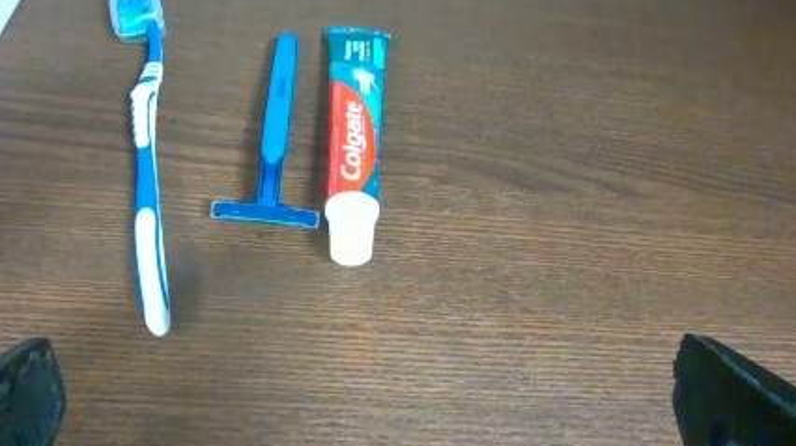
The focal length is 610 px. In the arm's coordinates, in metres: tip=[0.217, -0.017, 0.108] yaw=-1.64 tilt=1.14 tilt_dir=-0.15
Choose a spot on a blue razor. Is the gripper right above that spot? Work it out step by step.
Blue razor: pixel (266, 209)
Where the gripper would land: below the picture
Gap right in the picture ~ -0.018 m
Gap up in the picture ~ 0.109 m
Picture right, in the arm's axes = (cos(yaw), sin(yaw)) = (cos(-1.64), sin(-1.64)) = (-0.069, -0.998)
Picture up, in the arm's axes = (-sin(yaw), cos(yaw)) = (0.998, -0.069)
Move = gap right * picture right + gap up * picture up = -0.018 * (-0.069, -0.998) + 0.109 * (0.998, -0.069) = (0.110, 0.010) m
New position = tip + move = (0.217, -0.017) + (0.110, 0.010) = (0.327, -0.007) m
Length of the move = sqrt(0.110**2 + 0.010**2) = 0.110 m
Lined up (within 0.02 m)? 0.110 >= 0.02, so no
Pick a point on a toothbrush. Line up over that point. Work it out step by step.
Toothbrush: pixel (137, 12)
Where the gripper would land: below the picture
Gap right in the picture ~ -0.093 m
Gap up in the picture ~ 0.215 m
Picture right, in the arm's axes = (cos(yaw), sin(yaw)) = (cos(-1.64), sin(-1.64)) = (-0.069, -0.998)
Picture up, in the arm's axes = (-sin(yaw), cos(yaw)) = (0.998, -0.069)
Move = gap right * picture right + gap up * picture up = -0.093 * (-0.069, -0.998) + 0.215 * (0.998, -0.069) = (0.221, 0.078) m
New position = tip + move = (0.217, -0.017) + (0.221, 0.078) = (0.438, 0.061) m
Length of the move = sqrt(0.221**2 + 0.078**2) = 0.234 m
Lined up to begin with (within 0.02 m)? 0.234 >= 0.02, so no
